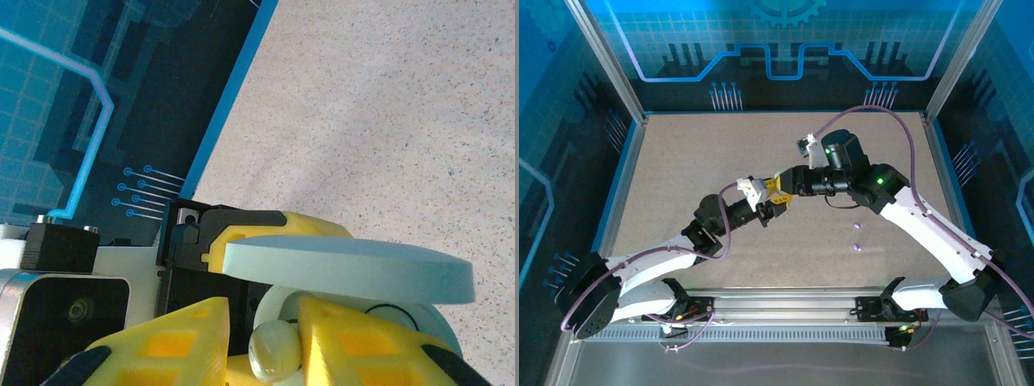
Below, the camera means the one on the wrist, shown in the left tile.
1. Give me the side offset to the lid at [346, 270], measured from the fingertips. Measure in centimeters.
Right 1.5 cm.
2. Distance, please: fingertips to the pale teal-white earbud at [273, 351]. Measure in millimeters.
15 mm.
